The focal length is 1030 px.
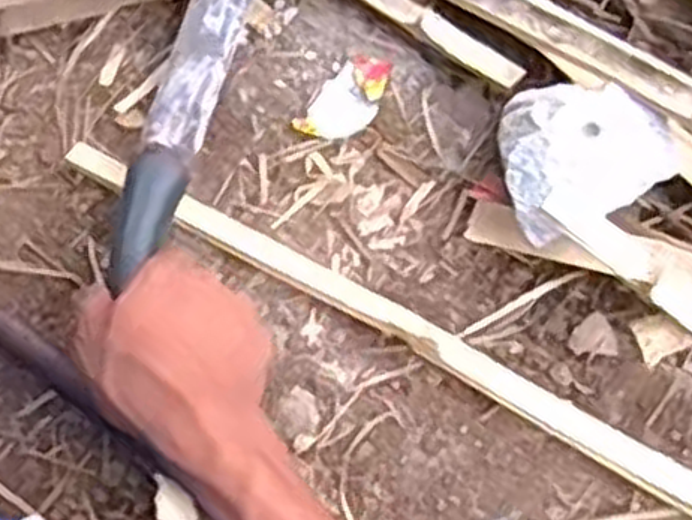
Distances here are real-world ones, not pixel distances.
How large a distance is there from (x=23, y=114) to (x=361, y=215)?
0.750 ft

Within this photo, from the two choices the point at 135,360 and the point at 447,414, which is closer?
the point at 135,360

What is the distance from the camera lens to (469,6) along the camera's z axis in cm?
66.6

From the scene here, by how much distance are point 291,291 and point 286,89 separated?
13.9cm

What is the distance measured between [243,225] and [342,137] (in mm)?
87

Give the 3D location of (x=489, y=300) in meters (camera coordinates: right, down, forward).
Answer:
(0.088, 0.024, 0.642)

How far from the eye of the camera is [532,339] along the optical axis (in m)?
0.63

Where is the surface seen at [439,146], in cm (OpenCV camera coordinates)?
(6.1, -7.5, 67.1)

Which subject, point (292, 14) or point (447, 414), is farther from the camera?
point (292, 14)

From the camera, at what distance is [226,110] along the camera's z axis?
0.67m

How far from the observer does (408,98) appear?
26.70 inches

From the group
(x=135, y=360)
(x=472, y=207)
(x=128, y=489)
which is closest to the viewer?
(x=135, y=360)

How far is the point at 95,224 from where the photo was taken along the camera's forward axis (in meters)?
0.64

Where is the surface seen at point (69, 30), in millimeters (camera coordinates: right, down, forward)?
(-184, -153, 672)

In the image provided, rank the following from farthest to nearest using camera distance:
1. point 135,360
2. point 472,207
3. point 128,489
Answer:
point 472,207
point 128,489
point 135,360

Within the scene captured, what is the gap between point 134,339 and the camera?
48.7 cm

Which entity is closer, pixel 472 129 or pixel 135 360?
pixel 135 360

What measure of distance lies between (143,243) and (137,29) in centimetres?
19.8

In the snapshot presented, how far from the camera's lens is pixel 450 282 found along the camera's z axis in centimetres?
64.5

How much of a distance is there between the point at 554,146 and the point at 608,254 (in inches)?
2.86

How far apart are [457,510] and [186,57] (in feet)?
1.02

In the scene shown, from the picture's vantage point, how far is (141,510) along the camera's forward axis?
588 millimetres

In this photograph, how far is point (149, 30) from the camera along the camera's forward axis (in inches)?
26.70
